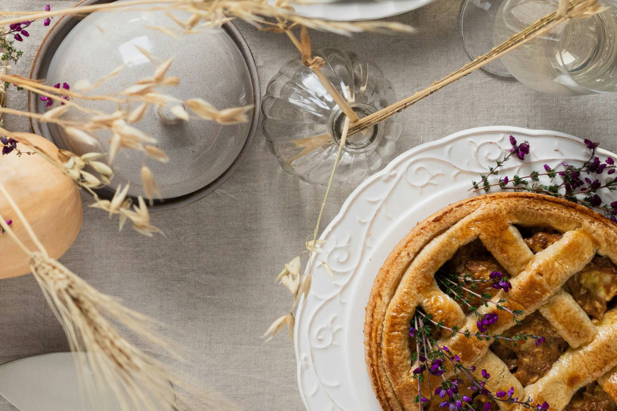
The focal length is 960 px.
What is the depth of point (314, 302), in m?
0.665
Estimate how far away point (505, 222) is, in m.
0.632
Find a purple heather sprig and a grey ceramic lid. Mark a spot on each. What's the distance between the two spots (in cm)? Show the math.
Purple heather sprig: at (460, 395), depth ≈ 63.0 cm
Grey ceramic lid: at (195, 75), depth ≈ 59.7 cm
Difference across the image ≈ 27.1 cm
Depth difference = 63.0 - 59.7 = 3.3 cm
Total distance = √(difference across the image² + depth difference²) = √(27.1² + 3.3²) = 27.3 cm
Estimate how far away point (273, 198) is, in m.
0.711
